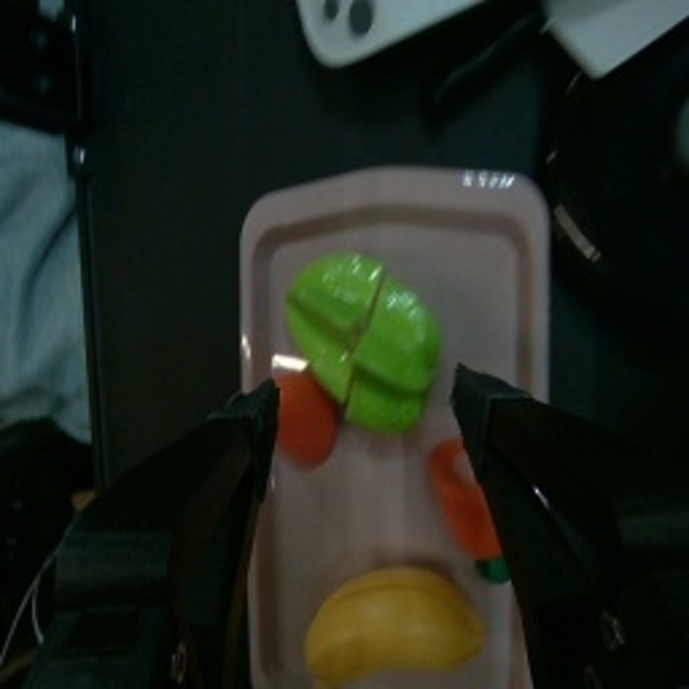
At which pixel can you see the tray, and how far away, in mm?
[512, 273], 194 mm

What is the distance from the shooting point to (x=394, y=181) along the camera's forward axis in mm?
202

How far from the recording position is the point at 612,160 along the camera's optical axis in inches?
6.89

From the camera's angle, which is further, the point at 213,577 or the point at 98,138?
the point at 98,138

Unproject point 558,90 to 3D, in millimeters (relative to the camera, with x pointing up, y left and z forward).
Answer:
(84, -94, 187)

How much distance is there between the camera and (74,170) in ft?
0.91

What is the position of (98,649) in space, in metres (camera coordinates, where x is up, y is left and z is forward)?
(-0.037, 0.039, 0.066)

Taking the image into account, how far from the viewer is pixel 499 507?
0.12 m

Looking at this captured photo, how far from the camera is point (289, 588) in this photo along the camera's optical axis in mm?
230

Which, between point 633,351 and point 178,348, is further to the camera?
point 178,348

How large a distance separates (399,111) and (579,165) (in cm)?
8.4

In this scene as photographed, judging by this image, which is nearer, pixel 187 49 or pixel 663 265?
pixel 663 265

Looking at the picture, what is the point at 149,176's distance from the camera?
0.25m

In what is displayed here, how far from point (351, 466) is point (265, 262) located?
93mm

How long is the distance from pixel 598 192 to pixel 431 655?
0.16 meters

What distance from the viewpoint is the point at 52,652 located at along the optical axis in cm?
6.6

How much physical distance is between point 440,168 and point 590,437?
0.439 ft

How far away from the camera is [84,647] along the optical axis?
6.6 cm
